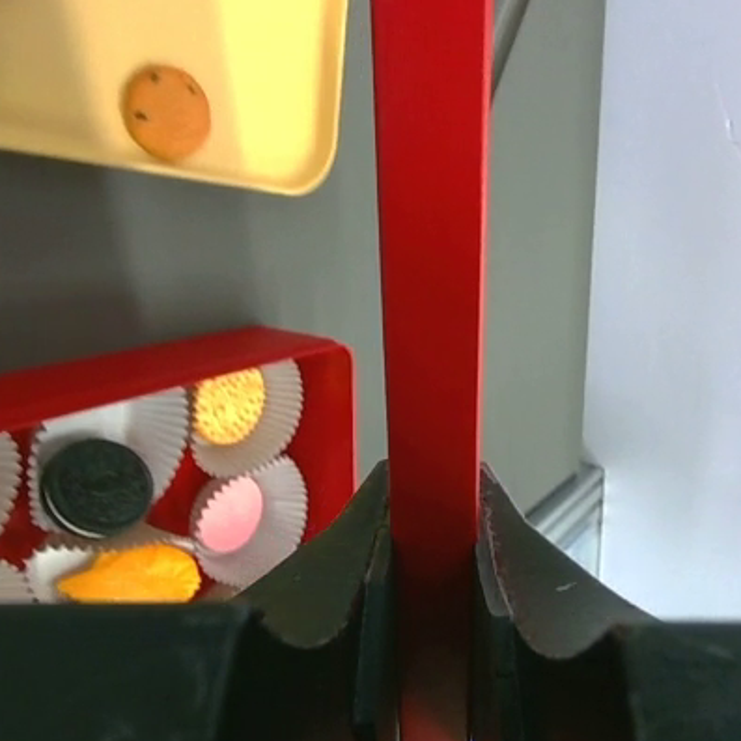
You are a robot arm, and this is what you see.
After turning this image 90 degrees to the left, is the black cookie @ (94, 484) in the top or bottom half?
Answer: bottom
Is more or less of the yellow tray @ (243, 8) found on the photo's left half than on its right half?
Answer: more
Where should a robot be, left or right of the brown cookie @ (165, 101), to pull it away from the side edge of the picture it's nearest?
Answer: right
